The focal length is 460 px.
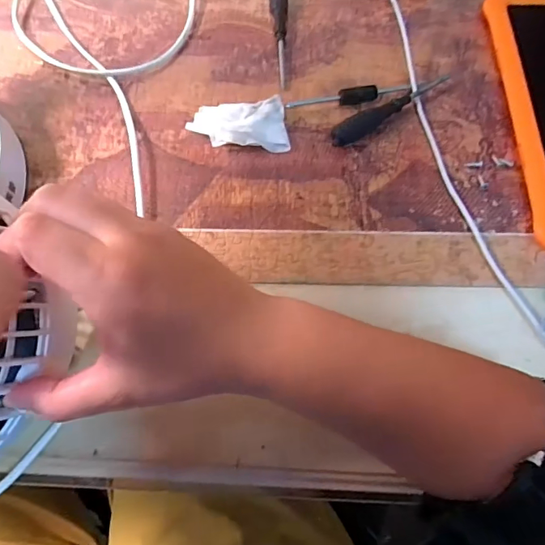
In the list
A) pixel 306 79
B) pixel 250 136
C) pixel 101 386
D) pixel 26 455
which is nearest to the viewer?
pixel 101 386

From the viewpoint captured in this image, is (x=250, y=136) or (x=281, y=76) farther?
(x=281, y=76)

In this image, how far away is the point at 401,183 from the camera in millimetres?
358

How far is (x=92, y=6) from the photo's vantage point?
0.440 metres

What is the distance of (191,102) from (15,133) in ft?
0.474

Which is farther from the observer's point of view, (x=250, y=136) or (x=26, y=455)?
(x=250, y=136)

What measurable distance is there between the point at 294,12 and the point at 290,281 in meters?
0.274

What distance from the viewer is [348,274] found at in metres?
0.331

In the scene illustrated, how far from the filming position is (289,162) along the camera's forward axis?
36.7 centimetres

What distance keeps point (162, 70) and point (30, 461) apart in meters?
0.320

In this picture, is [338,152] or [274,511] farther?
[274,511]

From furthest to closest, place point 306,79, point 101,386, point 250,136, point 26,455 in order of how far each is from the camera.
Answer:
point 306,79
point 250,136
point 26,455
point 101,386

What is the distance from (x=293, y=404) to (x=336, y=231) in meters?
0.163

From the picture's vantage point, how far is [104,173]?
0.367 m

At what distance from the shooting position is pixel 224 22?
42.8 centimetres

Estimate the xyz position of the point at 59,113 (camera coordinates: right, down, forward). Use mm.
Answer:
(-180, -134, 390)

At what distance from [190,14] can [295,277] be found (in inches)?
10.90

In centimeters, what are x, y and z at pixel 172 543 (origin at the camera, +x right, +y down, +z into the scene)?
(-8.6, 23.3, 41.1)

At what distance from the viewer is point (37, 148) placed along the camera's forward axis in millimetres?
377

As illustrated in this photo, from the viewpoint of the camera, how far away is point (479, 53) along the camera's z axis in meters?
0.405

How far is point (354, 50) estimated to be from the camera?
0.410 meters

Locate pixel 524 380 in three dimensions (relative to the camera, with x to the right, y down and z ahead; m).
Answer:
(0.126, 0.054, 0.232)

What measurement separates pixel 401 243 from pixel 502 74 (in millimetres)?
181
